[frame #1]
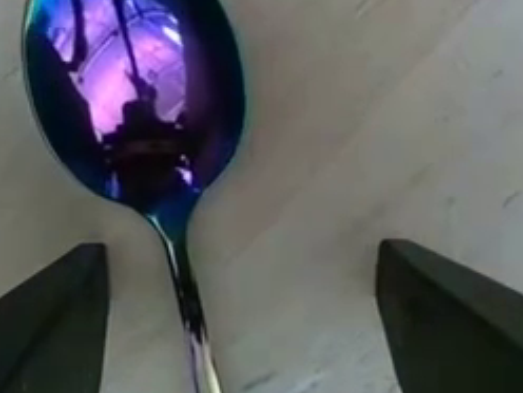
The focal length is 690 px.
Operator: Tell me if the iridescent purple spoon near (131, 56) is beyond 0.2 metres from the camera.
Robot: No.
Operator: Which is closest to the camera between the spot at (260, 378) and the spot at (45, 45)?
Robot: The spot at (45, 45).
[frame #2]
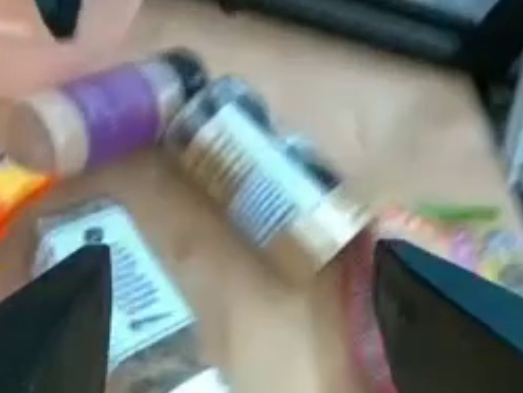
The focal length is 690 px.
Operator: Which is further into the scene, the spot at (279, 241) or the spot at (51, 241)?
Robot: The spot at (279, 241).
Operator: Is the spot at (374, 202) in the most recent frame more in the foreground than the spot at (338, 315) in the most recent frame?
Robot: No.
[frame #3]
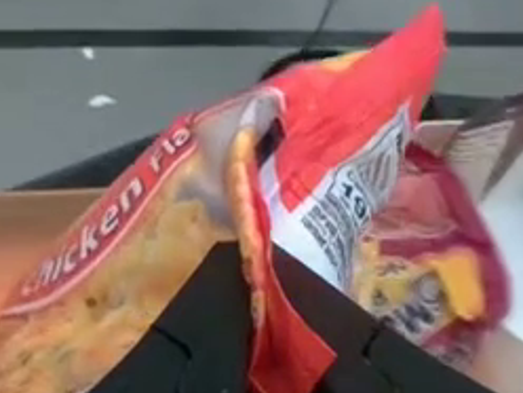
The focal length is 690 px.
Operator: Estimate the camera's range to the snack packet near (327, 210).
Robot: 0.121 metres.
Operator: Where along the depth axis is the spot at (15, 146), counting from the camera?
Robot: 1.420 metres.
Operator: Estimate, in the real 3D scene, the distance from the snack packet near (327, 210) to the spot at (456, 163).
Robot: 0.266 metres.
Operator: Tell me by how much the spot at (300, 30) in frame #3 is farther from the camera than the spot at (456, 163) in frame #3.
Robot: 1.571 metres.
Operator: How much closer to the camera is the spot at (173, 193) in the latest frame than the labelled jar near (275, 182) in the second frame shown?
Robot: 0.232 metres.
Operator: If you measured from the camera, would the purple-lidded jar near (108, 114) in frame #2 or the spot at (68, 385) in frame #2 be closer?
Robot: The spot at (68, 385) in frame #2.
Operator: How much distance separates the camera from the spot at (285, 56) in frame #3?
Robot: 1.839 metres.
